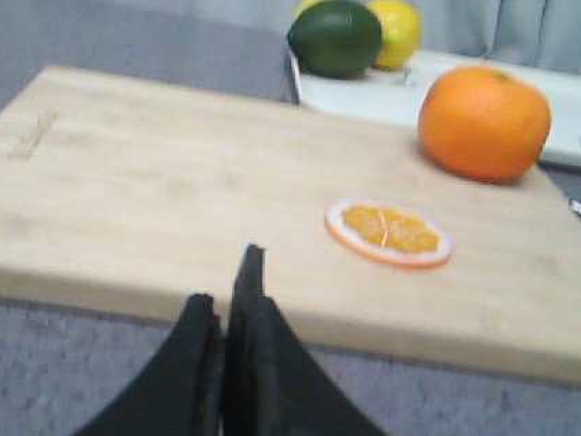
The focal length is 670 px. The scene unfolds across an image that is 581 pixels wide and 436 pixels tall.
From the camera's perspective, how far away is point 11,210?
10.81 inches

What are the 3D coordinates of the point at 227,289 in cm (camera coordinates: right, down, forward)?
(-2.4, 2.7, 25.7)

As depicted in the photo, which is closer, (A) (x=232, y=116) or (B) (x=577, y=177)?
(A) (x=232, y=116)

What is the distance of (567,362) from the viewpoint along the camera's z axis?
0.890 ft

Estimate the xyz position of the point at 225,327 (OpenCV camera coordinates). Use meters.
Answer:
(-0.024, 0.041, 0.255)

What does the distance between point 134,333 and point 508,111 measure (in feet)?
0.823

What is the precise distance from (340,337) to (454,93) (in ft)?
0.654

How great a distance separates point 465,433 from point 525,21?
0.644m

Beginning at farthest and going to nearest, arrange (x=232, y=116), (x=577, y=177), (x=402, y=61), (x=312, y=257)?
(x=402, y=61), (x=577, y=177), (x=232, y=116), (x=312, y=257)

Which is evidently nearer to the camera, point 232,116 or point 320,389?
point 320,389

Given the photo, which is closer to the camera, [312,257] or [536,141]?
[312,257]

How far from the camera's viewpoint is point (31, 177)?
0.303m

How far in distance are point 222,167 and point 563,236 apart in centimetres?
18.0

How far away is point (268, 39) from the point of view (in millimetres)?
723

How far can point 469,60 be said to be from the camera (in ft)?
2.409

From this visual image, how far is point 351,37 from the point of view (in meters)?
0.580

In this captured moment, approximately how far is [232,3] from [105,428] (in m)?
0.726

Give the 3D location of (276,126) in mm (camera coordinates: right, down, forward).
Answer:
(-9, -58, 429)

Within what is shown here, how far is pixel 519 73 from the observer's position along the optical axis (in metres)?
0.742

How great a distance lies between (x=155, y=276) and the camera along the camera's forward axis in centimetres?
25.4

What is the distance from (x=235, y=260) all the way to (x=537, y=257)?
0.151 m

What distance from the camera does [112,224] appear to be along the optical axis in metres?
0.282

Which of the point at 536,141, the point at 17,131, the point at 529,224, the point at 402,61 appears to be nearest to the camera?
the point at 17,131
